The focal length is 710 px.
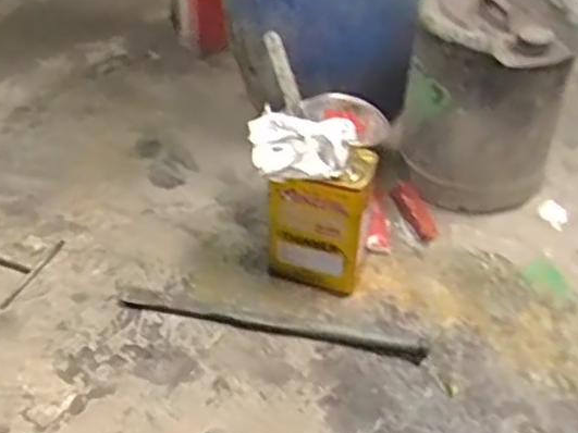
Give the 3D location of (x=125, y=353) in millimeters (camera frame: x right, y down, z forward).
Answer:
(-292, 244, 1256)

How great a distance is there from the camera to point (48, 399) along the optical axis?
46.60 inches

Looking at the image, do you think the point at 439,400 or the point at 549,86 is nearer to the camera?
the point at 439,400

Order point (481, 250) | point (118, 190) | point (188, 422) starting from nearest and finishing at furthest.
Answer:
point (188, 422) → point (481, 250) → point (118, 190)

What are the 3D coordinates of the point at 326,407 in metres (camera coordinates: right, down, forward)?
(0.060, 0.312, 1.163)

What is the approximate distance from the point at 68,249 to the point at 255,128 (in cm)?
48.8

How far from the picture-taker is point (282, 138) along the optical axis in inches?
49.31

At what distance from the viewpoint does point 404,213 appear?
60.87 inches

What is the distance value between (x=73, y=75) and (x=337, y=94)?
3.192 feet

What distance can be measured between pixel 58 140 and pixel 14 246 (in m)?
0.377

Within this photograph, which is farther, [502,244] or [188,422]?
[502,244]

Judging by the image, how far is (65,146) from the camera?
1744 mm

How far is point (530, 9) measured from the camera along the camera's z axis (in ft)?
4.415

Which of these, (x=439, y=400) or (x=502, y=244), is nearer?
(x=439, y=400)

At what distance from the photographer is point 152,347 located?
1.268m

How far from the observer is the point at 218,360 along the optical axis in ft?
4.080

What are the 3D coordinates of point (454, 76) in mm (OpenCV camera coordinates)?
(310, -263, 1342)

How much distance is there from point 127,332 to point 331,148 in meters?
0.501

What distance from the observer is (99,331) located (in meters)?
1.291

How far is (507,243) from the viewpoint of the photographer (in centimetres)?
146.6

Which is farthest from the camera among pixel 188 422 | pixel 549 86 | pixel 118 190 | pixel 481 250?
pixel 118 190

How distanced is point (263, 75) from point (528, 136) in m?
0.597

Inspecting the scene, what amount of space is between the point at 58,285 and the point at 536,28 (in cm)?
102.7
